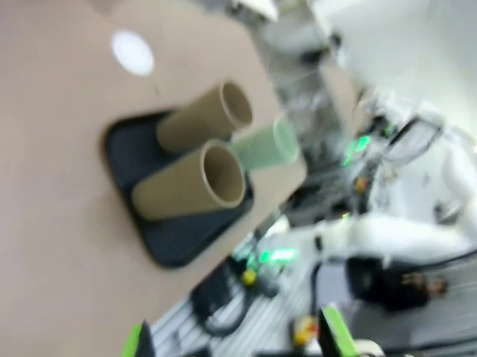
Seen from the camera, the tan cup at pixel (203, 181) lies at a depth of 36.5 cm.
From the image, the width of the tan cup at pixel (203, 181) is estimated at 7.6 cm.
